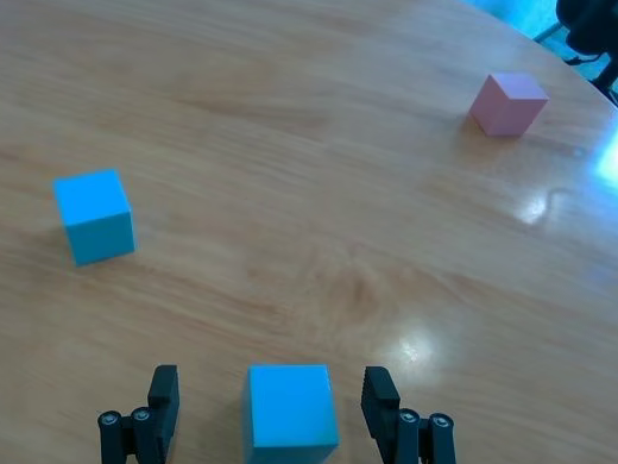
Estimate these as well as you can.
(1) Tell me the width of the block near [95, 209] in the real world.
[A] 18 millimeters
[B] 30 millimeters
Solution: [B]
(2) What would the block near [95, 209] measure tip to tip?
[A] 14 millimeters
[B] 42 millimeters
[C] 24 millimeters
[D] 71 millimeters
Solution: [B]
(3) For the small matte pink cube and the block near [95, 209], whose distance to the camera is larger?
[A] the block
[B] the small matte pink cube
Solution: [B]
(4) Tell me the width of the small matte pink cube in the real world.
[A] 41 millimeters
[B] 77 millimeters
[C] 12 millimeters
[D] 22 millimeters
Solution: [A]
